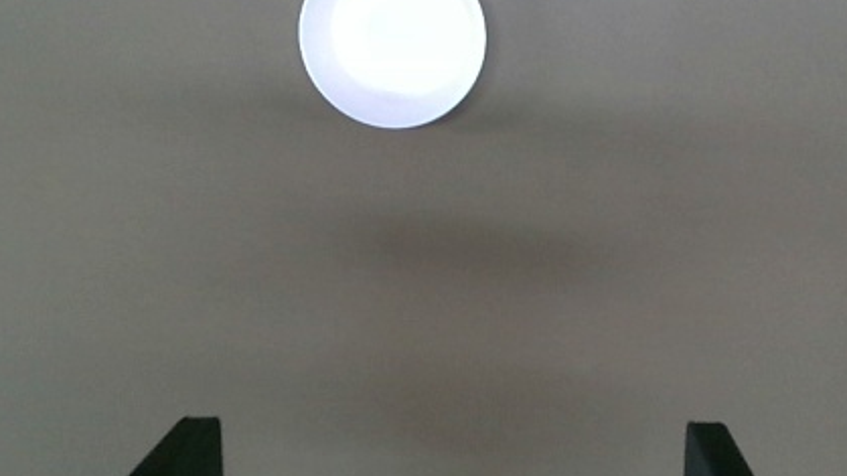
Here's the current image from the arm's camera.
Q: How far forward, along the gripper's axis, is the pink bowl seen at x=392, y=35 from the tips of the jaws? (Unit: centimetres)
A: 38.2 centimeters
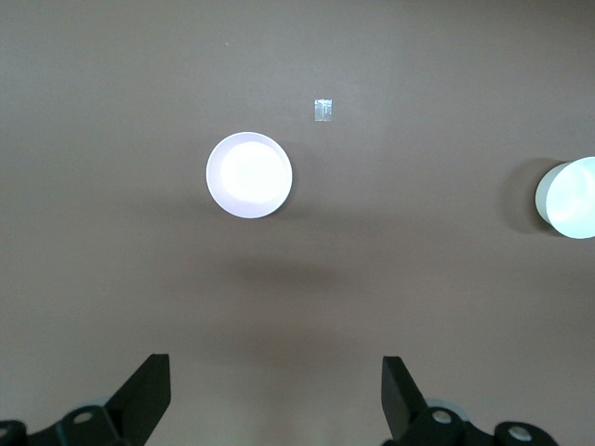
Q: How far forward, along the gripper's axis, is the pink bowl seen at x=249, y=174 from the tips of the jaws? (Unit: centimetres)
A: 38.1 centimeters
